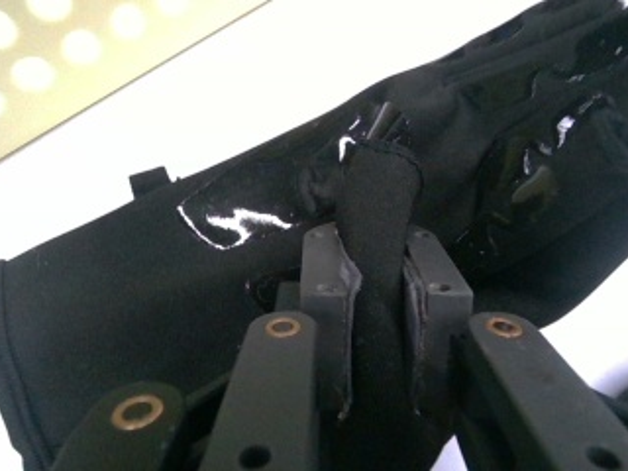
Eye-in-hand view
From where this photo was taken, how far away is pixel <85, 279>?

95 mm

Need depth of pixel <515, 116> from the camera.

128 mm

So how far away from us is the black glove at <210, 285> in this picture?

98 mm

